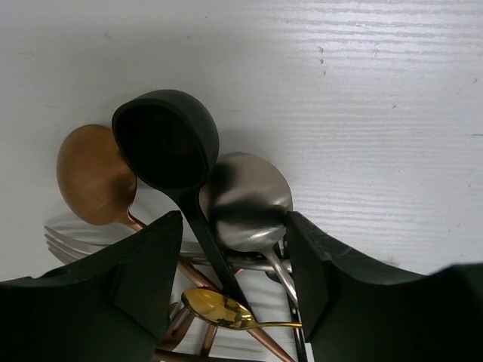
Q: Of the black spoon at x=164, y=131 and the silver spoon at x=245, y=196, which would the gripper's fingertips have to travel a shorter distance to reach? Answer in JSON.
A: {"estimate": "silver spoon"}
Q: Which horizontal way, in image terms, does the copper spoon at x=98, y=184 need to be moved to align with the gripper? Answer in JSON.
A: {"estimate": "right"}
